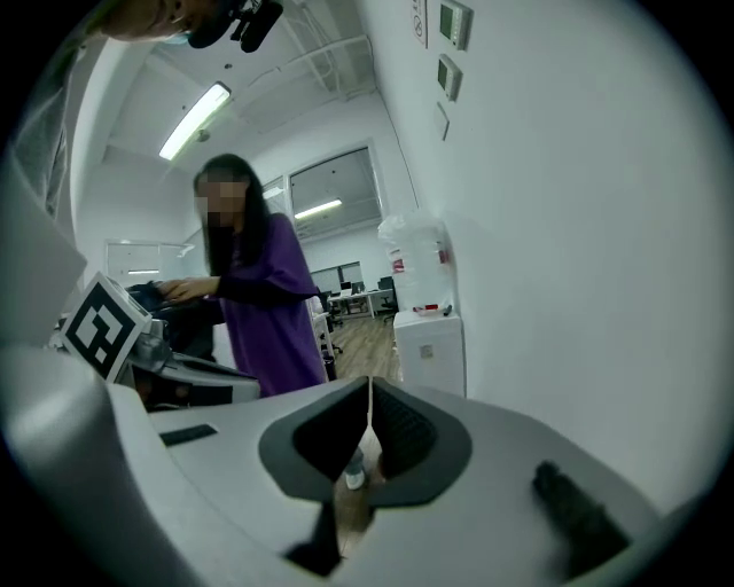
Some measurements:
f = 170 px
the surface at x=243, y=385 or the surface at x=376, y=149 nearer to camera
(a) the surface at x=243, y=385 (b) the surface at x=376, y=149
a
Give the 3D distance separating the surface at x=523, y=383 and the surface at x=404, y=134.
(a) 140.0 centimetres (b) 81.0 centimetres
a
Estimate the true distance between the surface at x=343, y=147 and the surface at x=243, y=385.
(a) 90.9 centimetres (b) 199.3 centimetres
b
What's the additional depth of the surface at x=404, y=134 compared with the surface at x=523, y=383?
(a) 64.5 centimetres (b) 45.6 centimetres
a
Tell me the distance from the viewpoint to the surface at x=521, y=351.
(a) 54.9 centimetres (b) 110.9 centimetres (c) 223.8 centimetres (d) 27.2 centimetres
d
Tell me which of the surface at x=343, y=147 and the surface at x=416, y=242 sits nearer to the lens.
(a) the surface at x=343, y=147 (b) the surface at x=416, y=242
b
How far from the surface at x=416, y=242 is the surface at x=376, y=149?
(a) 232.2 centimetres (b) 129.4 centimetres (c) 72.1 centimetres (d) 40.2 centimetres
b
